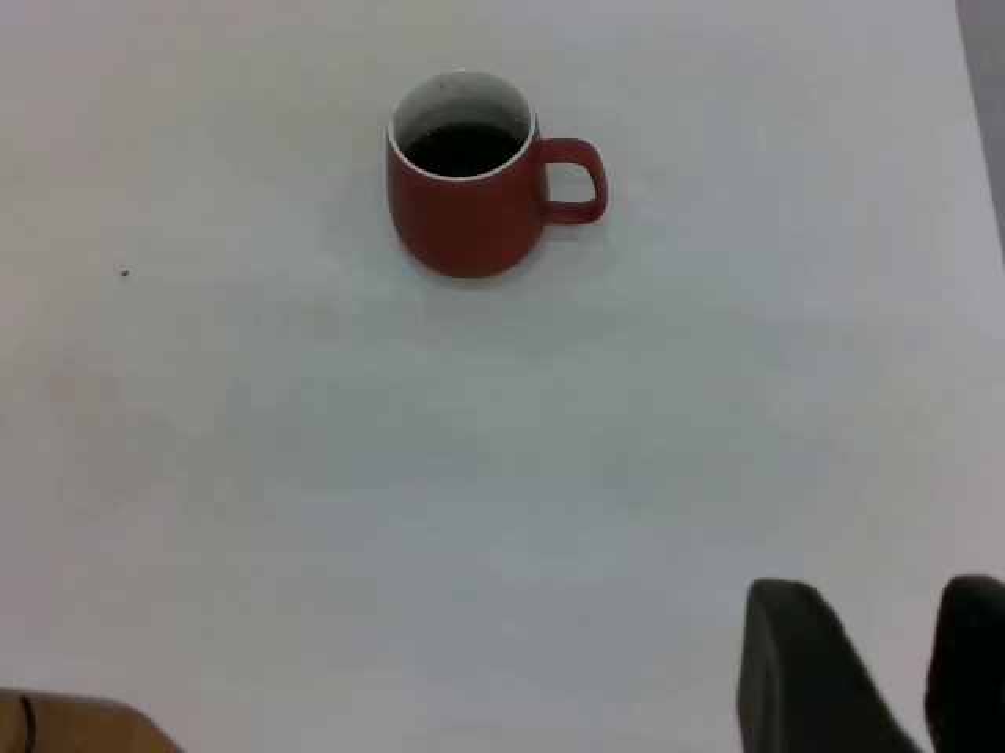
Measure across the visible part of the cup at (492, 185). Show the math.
True size ≈ 11.3 cm
Opposite edges: (434, 78), (529, 251)
Size in the image = √((529 - 434)² + (251 - 78)²) = 197 px
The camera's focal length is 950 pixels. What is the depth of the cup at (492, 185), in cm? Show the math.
Depth = focal length · true size / size in the image = 950 · 11.3 / 197 = 54.5 cm
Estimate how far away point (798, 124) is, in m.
0.641
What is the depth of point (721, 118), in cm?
64.5
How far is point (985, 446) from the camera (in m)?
0.525
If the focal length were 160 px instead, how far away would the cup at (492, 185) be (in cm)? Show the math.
Depth = focal length · true size / size in the image = 160 · 11.3 / 197 = 9.2 cm
